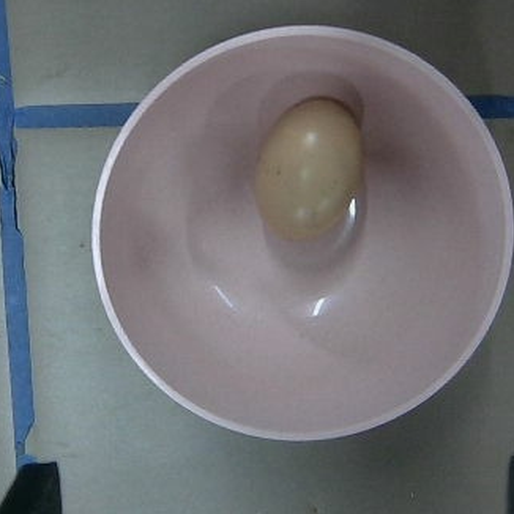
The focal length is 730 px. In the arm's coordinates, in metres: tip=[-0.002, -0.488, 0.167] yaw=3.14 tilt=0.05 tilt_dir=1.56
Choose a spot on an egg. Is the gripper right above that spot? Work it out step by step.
Egg: at (306, 183)
Where the gripper would land: (250, 290)
Gap right in the picture ~ 0.021 m
Gap up in the picture ~ 0.050 m
Picture right, in the arm's axes = (cos(yaw), sin(yaw)) = (cos(3.14), sin(3.14)) = (-1.000, 0.002)
Picture up, in the arm's axes = (-sin(yaw), cos(yaw)) = (-0.002, -1.000)
Move = gap right * picture right + gap up * picture up = 0.021 * (-1.000, 0.002) + 0.050 * (-0.002, -1.000) = (-0.021, -0.050) m
New position = tip + move = (-0.002, -0.488) + (-0.021, -0.050) = (-0.023, -0.538) m
Length of the move = sqrt((-0.021)**2 + (-0.050)**2) = 0.054 m
Lined up (within 0.02 m)? 0.054 >= 0.02, so no
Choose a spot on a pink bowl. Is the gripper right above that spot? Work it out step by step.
Pink bowl: at (278, 339)
Where the gripper would land: (250, 290)
Gap right in the picture ~ 0.011 m
Gap up in the picture ~ -0.020 m
Picture right, in the arm's axes = (cos(yaw), sin(yaw)) = (cos(3.14), sin(3.14)) = (-1.000, 0.002)
Picture up, in the arm's axes = (-sin(yaw), cos(yaw)) = (-0.002, -1.000)
Move = gap right * picture right + gap up * picture up = 0.011 * (-1.000, 0.002) + (-0.020) * (-0.002, -1.000) = (-0.011, 0.020) m
New position = tip + move = (-0.002, -0.488) + (-0.011, 0.020) = (-0.013, -0.468) m
Length of the move = sqrt((-0.011)**2 + 0.020**2) = 0.023 m
Lined up (within 0.02 m)? 0.023 >= 0.02, so no
